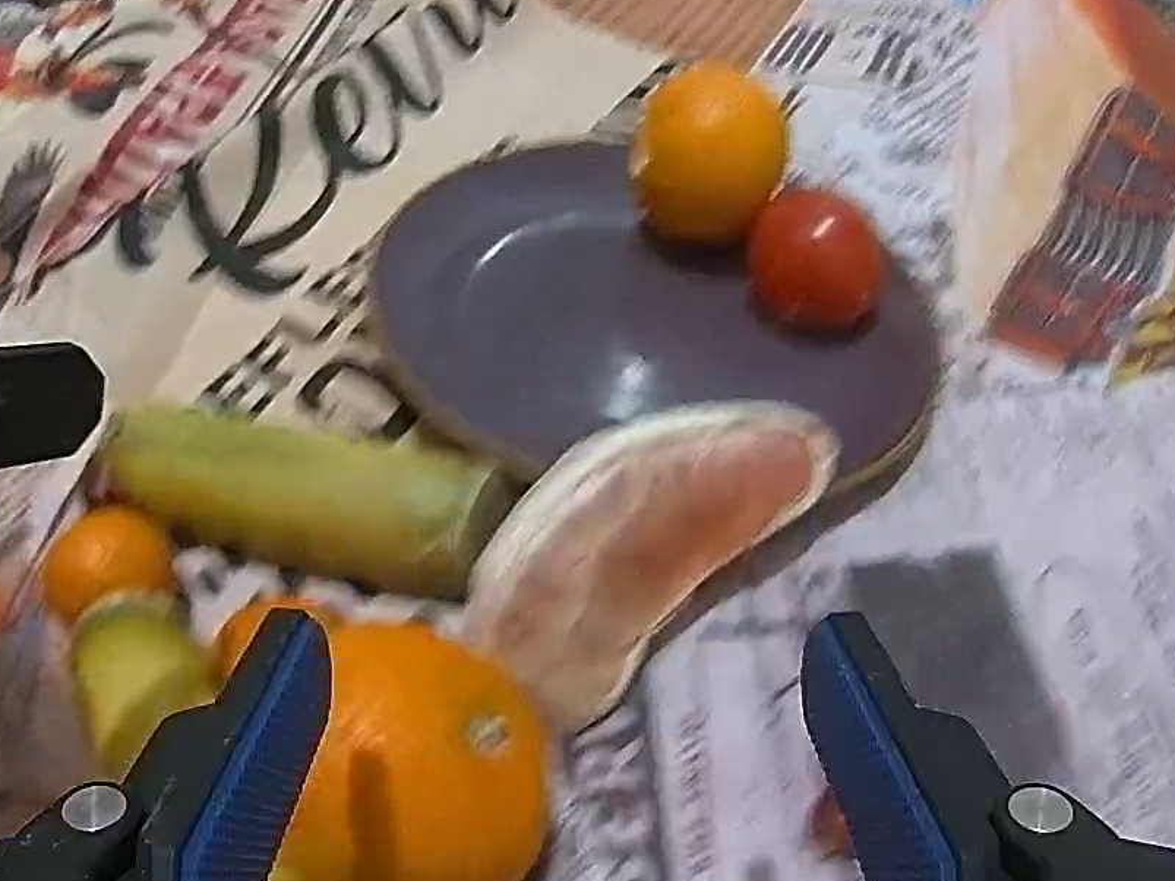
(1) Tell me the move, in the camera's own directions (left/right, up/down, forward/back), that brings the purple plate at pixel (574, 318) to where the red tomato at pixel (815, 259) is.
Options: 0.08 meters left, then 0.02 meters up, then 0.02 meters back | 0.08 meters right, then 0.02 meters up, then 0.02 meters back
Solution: 0.08 meters right, then 0.02 meters up, then 0.02 meters back
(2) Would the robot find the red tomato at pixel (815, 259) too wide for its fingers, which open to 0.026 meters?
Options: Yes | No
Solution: Yes
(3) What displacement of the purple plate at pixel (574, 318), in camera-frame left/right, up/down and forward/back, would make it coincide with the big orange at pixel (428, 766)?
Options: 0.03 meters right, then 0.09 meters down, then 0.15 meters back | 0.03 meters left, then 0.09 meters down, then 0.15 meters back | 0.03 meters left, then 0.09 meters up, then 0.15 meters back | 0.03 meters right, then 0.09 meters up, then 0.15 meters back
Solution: 0.03 meters left, then 0.09 meters down, then 0.15 meters back
